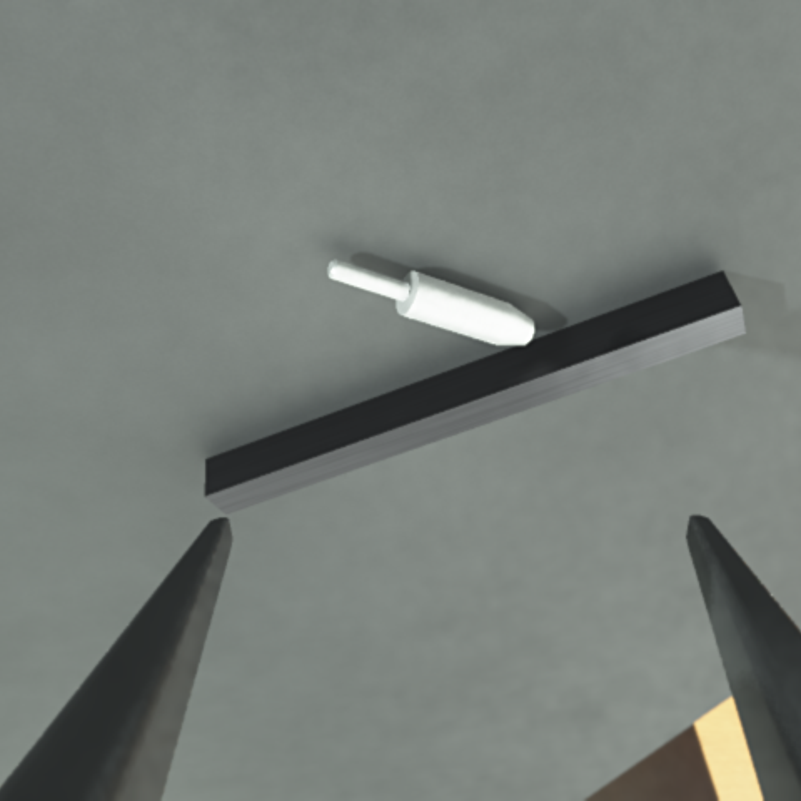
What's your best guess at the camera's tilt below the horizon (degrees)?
39°.
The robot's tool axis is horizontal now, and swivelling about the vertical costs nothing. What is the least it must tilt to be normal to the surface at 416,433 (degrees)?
90°.
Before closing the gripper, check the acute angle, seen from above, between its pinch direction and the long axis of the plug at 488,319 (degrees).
32°.
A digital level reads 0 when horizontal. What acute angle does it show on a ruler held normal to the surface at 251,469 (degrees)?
1°.
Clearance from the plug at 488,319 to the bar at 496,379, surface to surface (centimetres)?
0.7 centimeters.
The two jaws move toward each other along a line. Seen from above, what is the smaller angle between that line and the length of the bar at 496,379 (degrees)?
20°.
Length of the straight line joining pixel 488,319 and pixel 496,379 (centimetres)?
2.2 centimeters.
